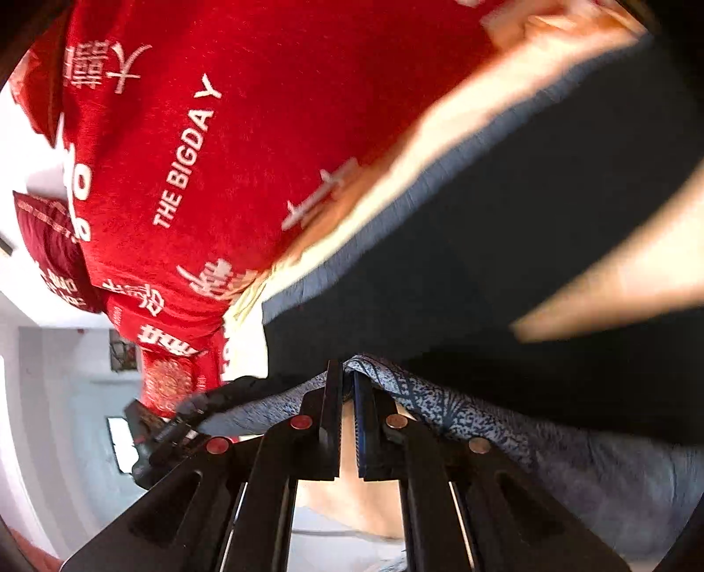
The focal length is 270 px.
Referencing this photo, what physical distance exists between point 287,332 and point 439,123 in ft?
1.193

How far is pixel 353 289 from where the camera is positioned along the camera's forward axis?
310 millimetres

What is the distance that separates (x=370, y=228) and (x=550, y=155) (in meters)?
0.204

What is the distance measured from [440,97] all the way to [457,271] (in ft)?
0.568

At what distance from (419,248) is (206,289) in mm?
492

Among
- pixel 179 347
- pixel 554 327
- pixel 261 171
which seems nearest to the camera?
pixel 554 327

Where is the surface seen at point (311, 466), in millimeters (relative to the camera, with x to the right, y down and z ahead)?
(-10, 49, 67)

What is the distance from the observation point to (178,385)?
127.6 cm

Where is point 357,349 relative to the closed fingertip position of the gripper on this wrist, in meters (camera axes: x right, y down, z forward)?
(0.010, 0.020, 0.166)

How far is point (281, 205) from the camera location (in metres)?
0.334

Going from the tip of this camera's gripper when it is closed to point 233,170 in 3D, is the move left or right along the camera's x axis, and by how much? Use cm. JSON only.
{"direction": "left", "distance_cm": 13.8}

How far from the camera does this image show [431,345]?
224 millimetres

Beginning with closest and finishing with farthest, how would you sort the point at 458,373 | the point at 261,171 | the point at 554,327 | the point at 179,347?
the point at 554,327, the point at 458,373, the point at 261,171, the point at 179,347

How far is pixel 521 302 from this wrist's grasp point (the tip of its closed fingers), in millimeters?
133

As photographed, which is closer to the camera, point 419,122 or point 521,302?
point 521,302

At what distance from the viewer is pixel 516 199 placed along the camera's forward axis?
0.551ft

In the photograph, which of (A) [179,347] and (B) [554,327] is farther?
(A) [179,347]

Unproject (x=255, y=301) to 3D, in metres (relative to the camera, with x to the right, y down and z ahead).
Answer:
(-0.189, 0.006, 0.539)

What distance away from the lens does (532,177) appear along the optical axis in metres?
0.156

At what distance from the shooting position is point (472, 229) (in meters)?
0.200

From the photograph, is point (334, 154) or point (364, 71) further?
point (334, 154)

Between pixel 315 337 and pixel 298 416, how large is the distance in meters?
0.283

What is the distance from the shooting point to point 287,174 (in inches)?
11.35

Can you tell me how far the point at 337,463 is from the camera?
0.070 metres

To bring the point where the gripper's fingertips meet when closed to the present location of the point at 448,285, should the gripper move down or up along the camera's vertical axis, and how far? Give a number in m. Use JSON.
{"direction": "up", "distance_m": 0.047}

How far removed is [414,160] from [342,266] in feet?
0.500

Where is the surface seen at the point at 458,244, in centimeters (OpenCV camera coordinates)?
(9.3, -4.5, 21.0)
